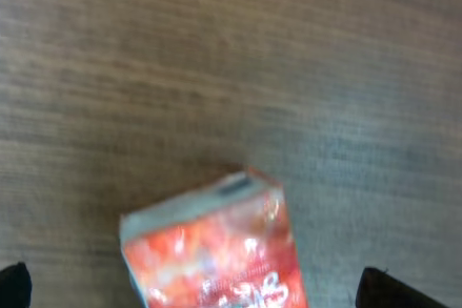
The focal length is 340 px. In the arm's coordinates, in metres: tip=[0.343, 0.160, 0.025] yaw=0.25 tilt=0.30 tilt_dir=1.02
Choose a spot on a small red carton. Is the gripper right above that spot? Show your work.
Small red carton: at (213, 259)
Where the gripper would land: (191, 277)
Offset right in the image ≈ 0.006 m
Offset up in the image ≈ 0.005 m
Image right, in the arm's axes = (cos(yaw), sin(yaw)) = (cos(0.25), sin(0.25)) = (0.969, 0.247)
Image up, in the arm's axes = (-sin(yaw), cos(yaw)) = (-0.247, 0.969)
Move = offset right × image right + offset up × image up = 0.006 × (0.969, 0.247) + 0.005 × (-0.247, 0.969) = (0.005, 0.006) m
Target = tip + move = (0.343, 0.160) + (0.005, 0.006) = (0.348, 0.166) m
Distance to move = √(0.005² + 0.006²) = 0.008 m
Lined up (within 0.02 m)? 0.008 < 0.02, so yes
